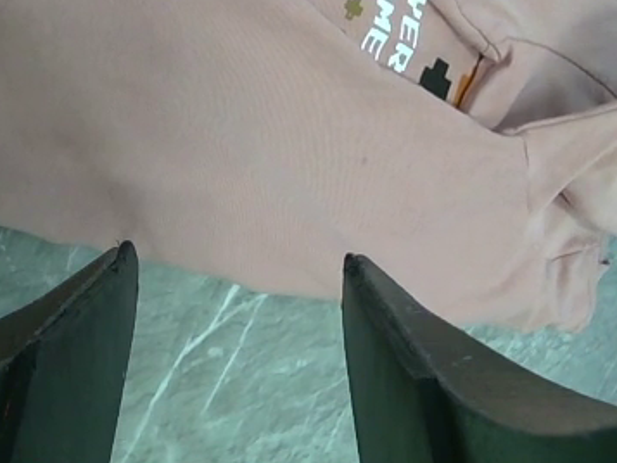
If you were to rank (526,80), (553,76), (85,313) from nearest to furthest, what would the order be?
(85,313), (526,80), (553,76)

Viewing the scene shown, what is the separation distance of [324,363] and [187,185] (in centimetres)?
14.7

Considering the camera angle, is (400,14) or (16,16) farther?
(400,14)

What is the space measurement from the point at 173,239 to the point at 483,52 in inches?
7.79

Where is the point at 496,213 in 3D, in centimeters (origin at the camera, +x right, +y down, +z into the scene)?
(11.0, -1.1, 40.3)

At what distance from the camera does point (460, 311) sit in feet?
1.401

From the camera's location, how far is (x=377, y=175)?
1.078 ft

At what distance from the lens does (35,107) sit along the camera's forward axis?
204mm

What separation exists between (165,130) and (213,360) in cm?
11.3

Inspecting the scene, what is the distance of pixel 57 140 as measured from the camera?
0.211 meters

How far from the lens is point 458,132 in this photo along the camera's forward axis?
35.5 centimetres

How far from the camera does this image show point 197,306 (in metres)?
0.286

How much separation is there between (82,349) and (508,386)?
0.064 m

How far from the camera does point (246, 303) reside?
0.305 m

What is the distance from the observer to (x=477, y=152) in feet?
1.214

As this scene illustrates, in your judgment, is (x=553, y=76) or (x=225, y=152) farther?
(x=553, y=76)

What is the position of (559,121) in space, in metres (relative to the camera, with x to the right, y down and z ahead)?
(0.140, -0.062, 0.383)

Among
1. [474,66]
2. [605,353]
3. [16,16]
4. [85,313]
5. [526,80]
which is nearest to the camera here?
[85,313]

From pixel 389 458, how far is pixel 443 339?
0.018 metres

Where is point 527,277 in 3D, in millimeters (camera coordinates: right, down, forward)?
(146, 30, 464)

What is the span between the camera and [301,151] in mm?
290

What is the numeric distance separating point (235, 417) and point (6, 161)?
17.4 cm

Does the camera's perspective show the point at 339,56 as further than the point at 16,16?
Yes
